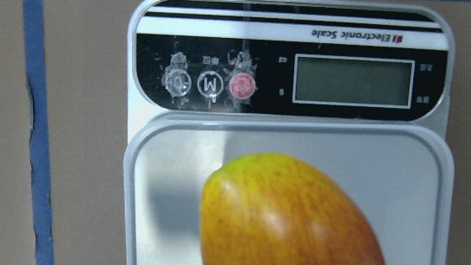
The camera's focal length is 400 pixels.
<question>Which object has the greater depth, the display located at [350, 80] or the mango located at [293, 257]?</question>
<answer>The display is more distant.</answer>
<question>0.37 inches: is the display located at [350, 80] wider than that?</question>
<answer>yes</answer>
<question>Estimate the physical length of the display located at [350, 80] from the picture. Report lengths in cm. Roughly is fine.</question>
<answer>My estimate is 5 centimetres.</answer>
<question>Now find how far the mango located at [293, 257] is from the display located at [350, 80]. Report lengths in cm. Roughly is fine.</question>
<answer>It comes to 10 centimetres.</answer>
